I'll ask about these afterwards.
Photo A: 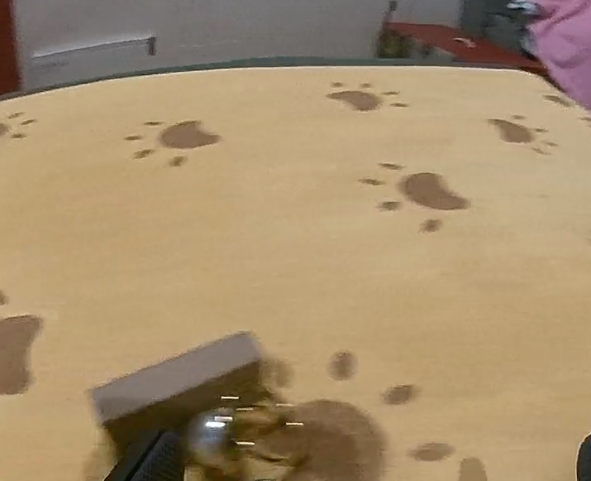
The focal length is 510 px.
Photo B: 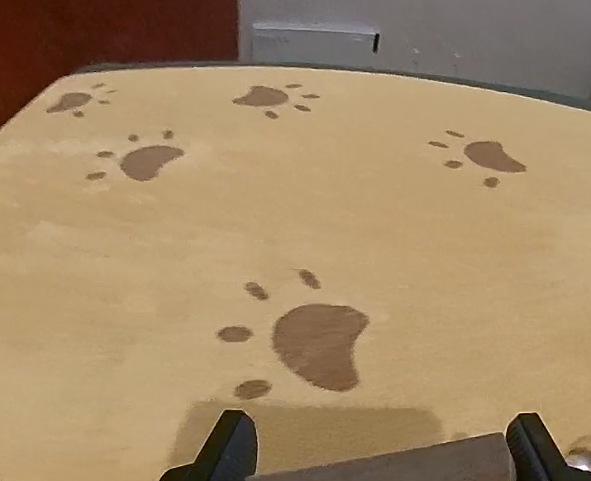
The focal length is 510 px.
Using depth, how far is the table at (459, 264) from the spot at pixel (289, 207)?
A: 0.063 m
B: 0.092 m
B
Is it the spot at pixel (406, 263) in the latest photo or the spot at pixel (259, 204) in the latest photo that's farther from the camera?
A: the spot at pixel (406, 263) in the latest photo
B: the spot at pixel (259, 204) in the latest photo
B
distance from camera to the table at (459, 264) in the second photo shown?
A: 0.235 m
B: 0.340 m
A
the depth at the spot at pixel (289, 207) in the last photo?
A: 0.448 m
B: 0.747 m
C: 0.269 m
C
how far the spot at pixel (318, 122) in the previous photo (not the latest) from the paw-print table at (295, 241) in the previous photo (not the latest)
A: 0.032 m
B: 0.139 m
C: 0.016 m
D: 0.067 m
B
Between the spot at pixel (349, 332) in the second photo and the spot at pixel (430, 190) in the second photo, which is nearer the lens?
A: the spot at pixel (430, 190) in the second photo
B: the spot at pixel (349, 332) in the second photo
B
